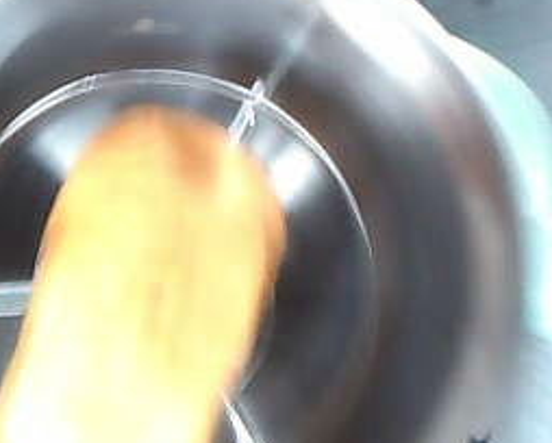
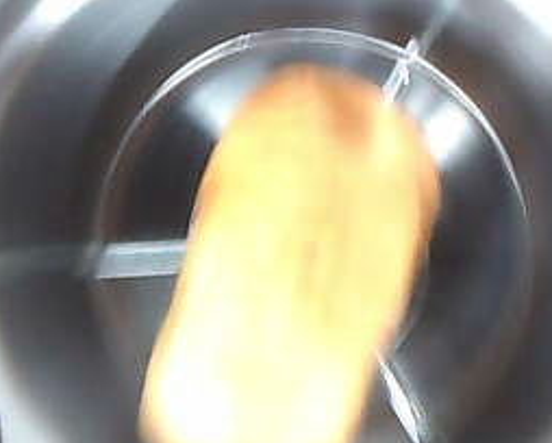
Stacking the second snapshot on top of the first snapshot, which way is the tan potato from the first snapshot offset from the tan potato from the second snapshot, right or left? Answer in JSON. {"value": "left"}
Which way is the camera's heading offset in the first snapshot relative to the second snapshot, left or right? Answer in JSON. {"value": "right"}
